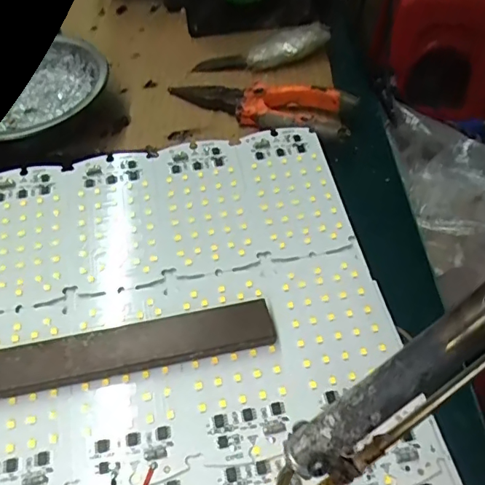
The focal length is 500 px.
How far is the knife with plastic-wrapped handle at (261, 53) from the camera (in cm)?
42.6
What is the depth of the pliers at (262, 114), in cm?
38.1
